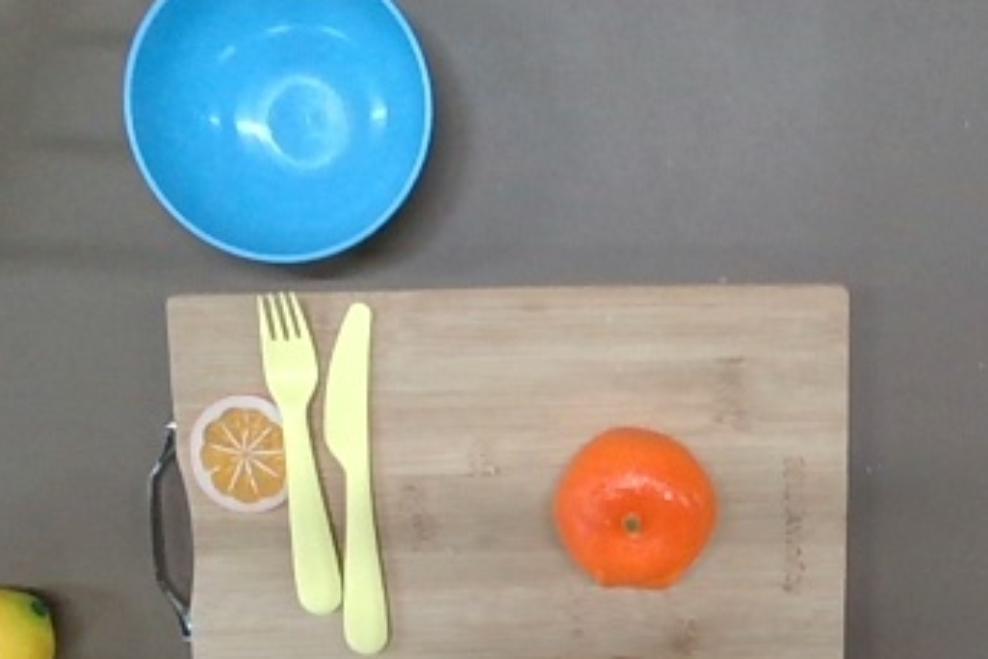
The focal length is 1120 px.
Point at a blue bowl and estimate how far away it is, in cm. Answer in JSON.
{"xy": [281, 99], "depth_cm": 52.2}
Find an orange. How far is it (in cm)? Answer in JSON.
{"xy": [634, 507], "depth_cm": 49.2}
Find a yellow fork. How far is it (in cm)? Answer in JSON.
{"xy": [293, 452], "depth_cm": 53.9}
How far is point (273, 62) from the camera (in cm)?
51.6
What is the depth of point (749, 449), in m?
0.55
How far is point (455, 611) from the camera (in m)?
0.56
